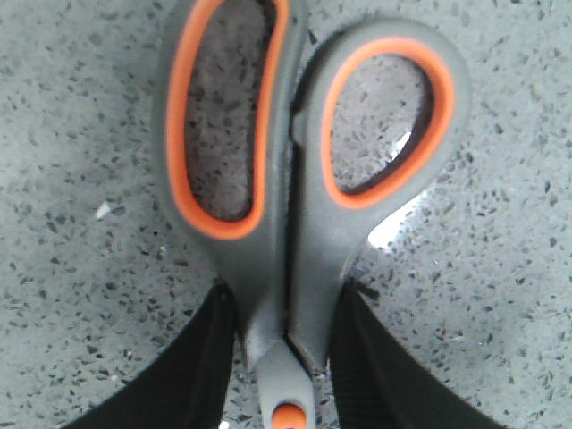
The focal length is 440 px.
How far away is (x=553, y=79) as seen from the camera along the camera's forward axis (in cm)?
11.7

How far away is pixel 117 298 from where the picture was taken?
0.410 ft

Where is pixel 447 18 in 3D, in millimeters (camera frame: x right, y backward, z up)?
(41, -114, 46)

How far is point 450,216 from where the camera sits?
4.78 inches

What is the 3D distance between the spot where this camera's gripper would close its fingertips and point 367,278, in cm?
2.6

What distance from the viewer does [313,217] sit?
108 millimetres

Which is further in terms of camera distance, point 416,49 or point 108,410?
point 416,49

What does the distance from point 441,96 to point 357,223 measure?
0.038 metres

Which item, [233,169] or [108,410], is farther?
[233,169]

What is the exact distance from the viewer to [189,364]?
0.255 feet

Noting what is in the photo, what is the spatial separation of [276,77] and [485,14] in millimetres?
57

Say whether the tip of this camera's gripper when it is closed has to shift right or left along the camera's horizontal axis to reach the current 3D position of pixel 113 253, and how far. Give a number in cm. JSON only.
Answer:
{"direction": "left", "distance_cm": 4.8}

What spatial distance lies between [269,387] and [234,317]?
23mm

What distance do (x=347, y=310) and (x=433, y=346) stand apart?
1.61 inches

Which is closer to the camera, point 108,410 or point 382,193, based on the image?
point 108,410

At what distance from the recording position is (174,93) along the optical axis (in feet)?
0.357

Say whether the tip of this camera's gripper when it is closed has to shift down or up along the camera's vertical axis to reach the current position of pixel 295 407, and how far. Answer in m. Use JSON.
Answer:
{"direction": "down", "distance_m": 0.021}

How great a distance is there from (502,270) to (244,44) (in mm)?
93

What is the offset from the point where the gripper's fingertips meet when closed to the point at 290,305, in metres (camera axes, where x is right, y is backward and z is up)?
(0.002, 0.004, 0.005)

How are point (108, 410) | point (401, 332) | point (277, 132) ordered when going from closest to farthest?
point (108, 410) → point (277, 132) → point (401, 332)

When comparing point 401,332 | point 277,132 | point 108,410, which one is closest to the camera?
point 108,410

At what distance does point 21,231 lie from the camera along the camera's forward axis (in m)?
0.122

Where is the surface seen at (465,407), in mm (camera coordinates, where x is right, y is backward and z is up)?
(27, -68, -32)

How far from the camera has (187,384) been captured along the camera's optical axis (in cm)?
7.1

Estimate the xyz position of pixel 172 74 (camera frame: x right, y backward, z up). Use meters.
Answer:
(-0.028, -0.109, 0.030)

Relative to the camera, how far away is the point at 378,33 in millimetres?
106

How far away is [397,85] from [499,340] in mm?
77
